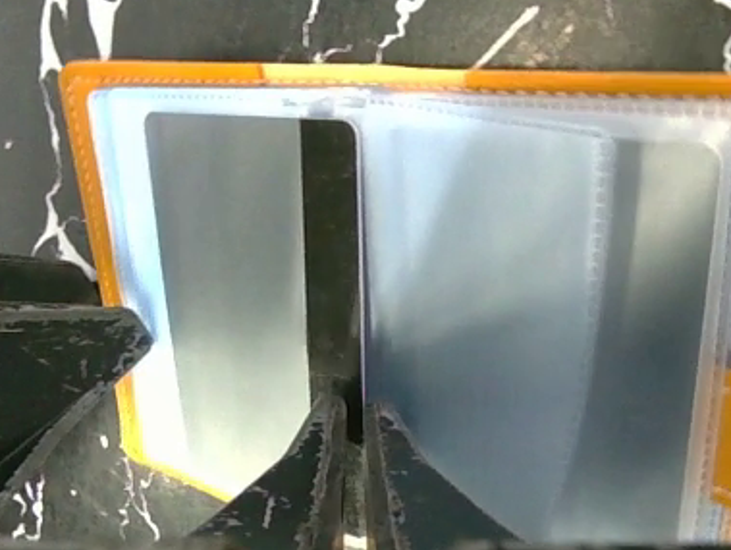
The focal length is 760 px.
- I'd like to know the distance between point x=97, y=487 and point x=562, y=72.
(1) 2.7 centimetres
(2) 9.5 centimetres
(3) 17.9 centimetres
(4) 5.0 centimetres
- 3
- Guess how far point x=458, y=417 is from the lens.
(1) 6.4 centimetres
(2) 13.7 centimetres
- 2
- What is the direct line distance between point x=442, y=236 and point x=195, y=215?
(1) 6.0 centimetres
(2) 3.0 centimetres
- 1
